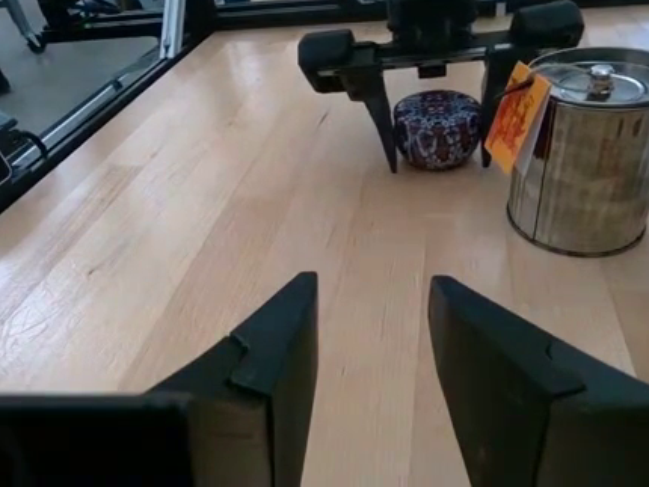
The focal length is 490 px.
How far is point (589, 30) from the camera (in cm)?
54.8
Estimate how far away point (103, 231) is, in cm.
34.3
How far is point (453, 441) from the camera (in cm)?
19.6
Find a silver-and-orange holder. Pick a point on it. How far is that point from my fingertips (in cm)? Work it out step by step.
Where the fingertips would meet: at (383, 299), depth ≈ 10.9 cm
Silver-and-orange holder: at (592, 151), depth ≈ 23.5 cm
Forward = object depth - fingertip depth = 23.5 - 10.9 = 12.6 cm
Right of the fingertips ≈ 11.2 cm
Down from the fingertips ≈ -4.9 cm
Distance = √(forward² + right² + down²) = √(12.6² + 11.2² + (-4.9)²) = 17.6 cm
